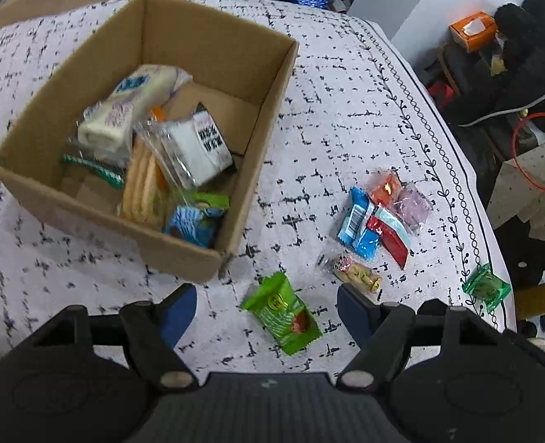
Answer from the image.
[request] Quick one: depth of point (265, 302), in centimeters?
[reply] 22 centimeters
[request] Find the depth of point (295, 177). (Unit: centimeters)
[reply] 28 centimeters
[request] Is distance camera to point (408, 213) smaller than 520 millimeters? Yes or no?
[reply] Yes
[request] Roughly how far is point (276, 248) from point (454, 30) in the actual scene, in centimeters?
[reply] 89 centimeters
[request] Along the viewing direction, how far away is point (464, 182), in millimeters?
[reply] 352 millimeters
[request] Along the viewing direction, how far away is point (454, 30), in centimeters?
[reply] 66 centimeters
